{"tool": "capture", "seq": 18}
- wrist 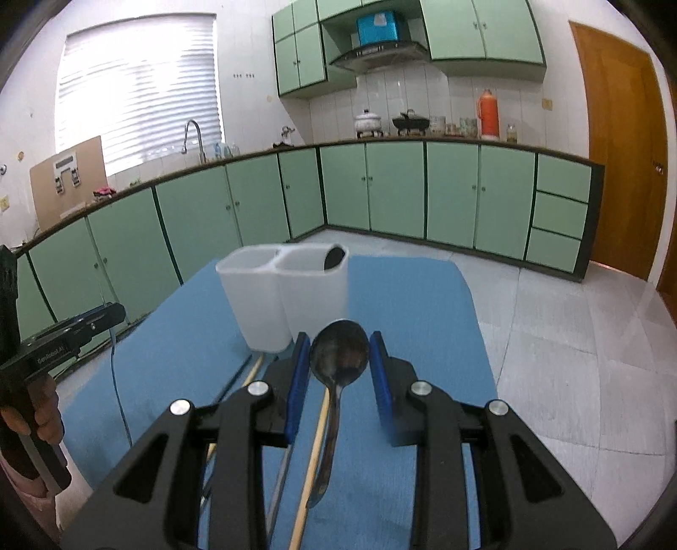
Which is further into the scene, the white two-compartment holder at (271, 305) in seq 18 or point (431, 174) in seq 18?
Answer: point (431, 174) in seq 18
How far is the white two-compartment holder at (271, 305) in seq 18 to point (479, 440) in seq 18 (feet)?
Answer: 0.8
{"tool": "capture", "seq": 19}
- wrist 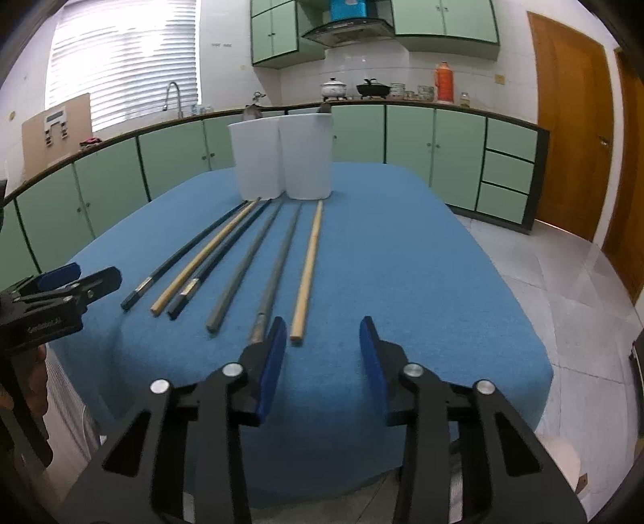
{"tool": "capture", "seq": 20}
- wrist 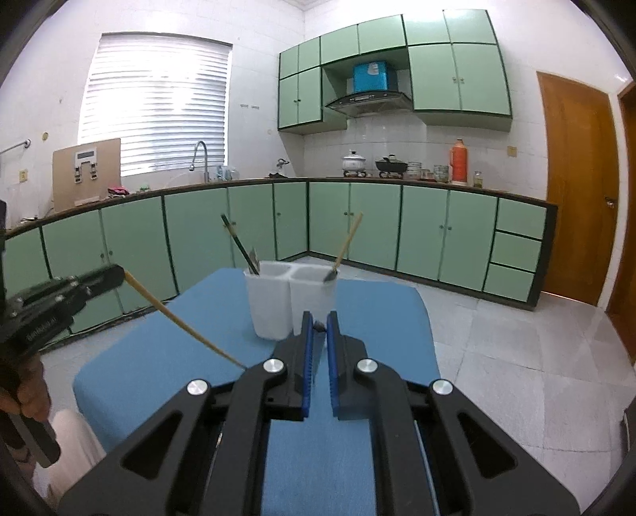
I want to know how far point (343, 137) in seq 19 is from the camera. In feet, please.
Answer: 5.8
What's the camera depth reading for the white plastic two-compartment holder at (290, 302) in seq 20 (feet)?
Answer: 1.3
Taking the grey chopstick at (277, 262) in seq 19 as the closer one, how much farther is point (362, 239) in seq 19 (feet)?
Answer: 0.1
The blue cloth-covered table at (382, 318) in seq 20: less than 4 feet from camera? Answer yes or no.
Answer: Yes.
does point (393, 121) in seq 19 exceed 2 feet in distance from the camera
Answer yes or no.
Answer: Yes.
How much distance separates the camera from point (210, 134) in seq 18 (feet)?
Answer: 5.6
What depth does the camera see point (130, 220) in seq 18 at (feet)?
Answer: 3.4
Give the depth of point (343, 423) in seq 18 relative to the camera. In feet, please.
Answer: 0.7
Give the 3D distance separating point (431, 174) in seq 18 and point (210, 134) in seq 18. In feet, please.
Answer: 5.7
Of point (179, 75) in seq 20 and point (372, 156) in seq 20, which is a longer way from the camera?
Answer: point (372, 156) in seq 20
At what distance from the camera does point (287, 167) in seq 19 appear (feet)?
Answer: 1.1
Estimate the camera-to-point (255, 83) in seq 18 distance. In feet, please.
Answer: 6.0
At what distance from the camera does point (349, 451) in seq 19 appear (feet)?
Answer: 0.3
